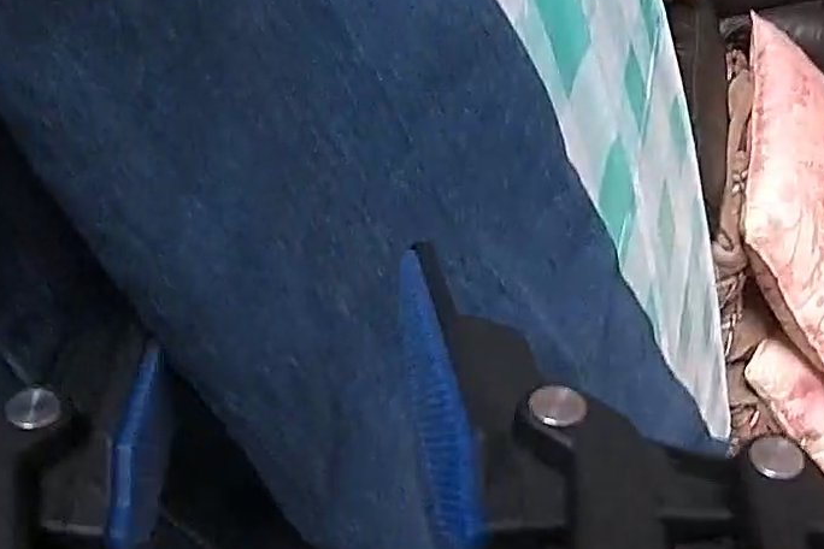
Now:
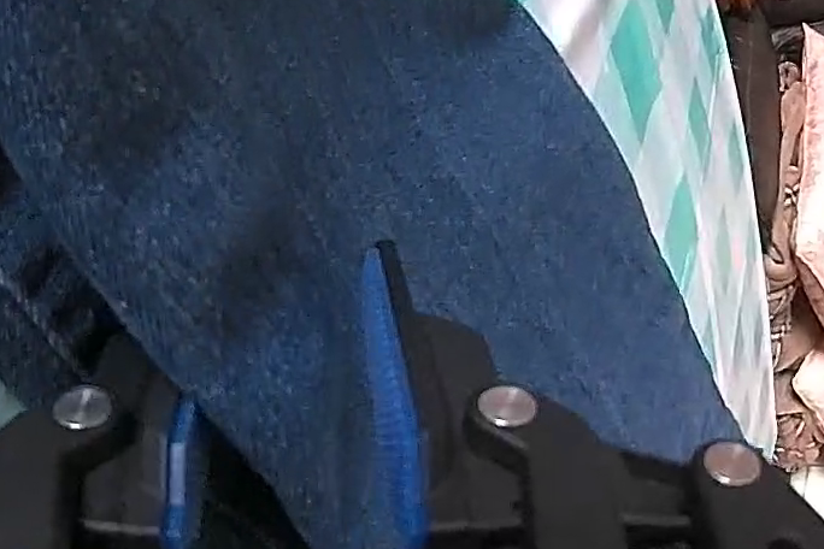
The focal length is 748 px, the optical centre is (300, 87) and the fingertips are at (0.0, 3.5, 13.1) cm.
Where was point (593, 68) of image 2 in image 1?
[513, 3]
